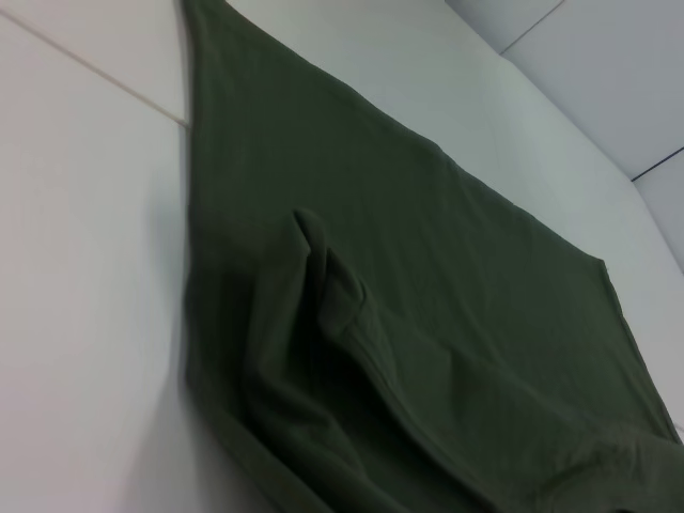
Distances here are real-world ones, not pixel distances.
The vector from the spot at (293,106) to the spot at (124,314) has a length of 212 mm.
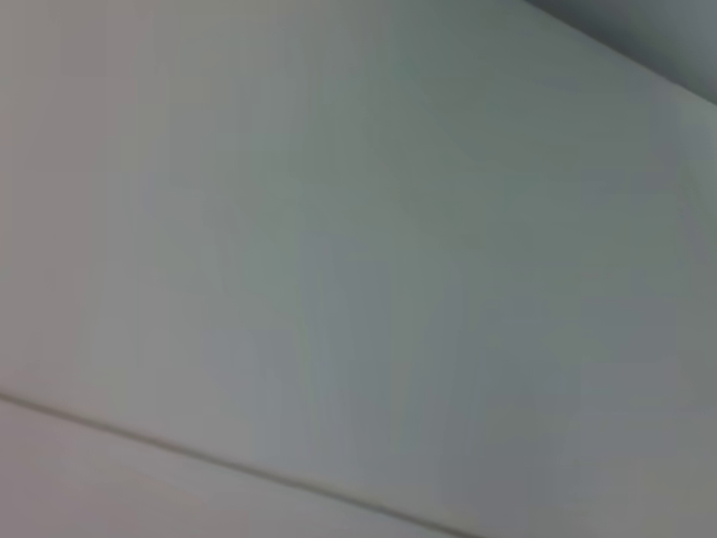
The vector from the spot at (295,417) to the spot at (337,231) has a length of 118 mm.
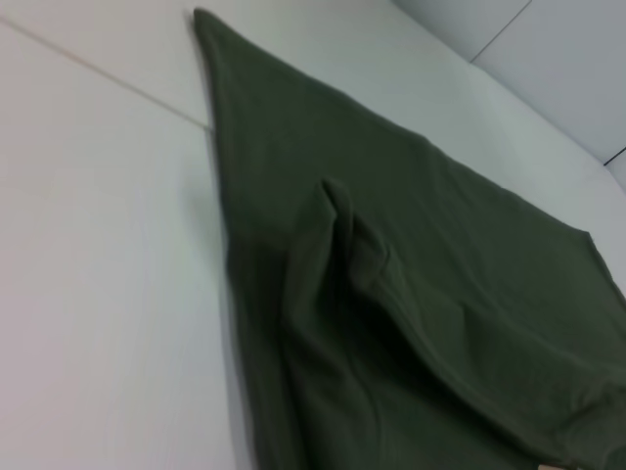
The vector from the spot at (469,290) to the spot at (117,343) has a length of 272 mm.
